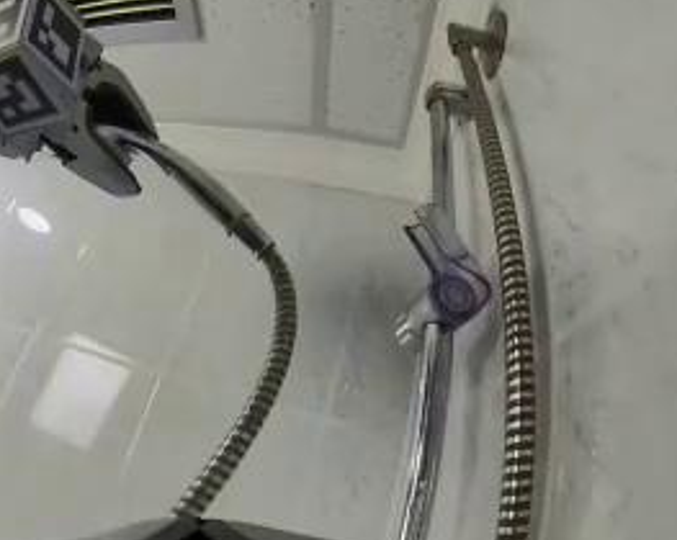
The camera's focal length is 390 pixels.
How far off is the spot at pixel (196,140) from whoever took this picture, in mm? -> 690 millimetres.
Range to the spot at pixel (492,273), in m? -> 0.356 metres.
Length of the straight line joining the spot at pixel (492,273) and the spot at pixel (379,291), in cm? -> 25.2 centimetres.
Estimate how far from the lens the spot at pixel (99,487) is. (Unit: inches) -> 14.8 inches.
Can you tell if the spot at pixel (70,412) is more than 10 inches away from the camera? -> Yes.
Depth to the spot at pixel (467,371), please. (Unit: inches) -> 14.0 inches.
